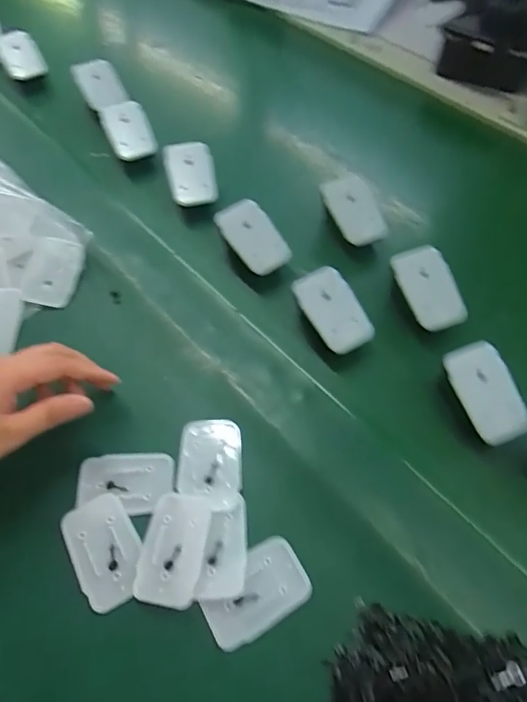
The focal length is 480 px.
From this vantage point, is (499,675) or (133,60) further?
(133,60)

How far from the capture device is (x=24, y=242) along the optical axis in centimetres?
46.2

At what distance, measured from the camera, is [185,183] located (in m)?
0.48

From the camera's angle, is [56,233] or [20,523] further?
[56,233]

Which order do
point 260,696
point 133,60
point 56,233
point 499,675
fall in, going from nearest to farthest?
point 499,675 < point 260,696 < point 56,233 < point 133,60

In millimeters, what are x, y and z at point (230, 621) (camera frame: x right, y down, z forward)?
(-21, 175, 312)

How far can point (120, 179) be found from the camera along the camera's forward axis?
1.785 ft

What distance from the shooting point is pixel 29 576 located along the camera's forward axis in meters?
0.38

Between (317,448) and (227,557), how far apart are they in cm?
11.4

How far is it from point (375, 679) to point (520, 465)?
18.1 cm

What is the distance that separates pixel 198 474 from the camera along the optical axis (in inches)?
13.99

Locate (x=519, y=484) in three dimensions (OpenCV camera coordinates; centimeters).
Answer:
(19.0, 9.9, 35.8)

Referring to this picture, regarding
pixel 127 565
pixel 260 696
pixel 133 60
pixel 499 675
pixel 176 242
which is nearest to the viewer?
pixel 499 675

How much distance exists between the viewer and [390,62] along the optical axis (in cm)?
60.1

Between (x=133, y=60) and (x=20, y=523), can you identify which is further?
(x=133, y=60)

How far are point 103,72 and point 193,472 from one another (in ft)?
1.58

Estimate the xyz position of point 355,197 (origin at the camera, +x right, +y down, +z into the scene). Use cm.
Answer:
(8.6, -14.3, 44.9)

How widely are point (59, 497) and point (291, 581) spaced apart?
0.639 ft

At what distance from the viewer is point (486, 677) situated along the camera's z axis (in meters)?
0.29

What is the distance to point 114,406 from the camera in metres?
0.40

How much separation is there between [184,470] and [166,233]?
307 mm

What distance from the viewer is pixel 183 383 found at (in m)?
0.41

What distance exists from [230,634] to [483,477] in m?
0.22
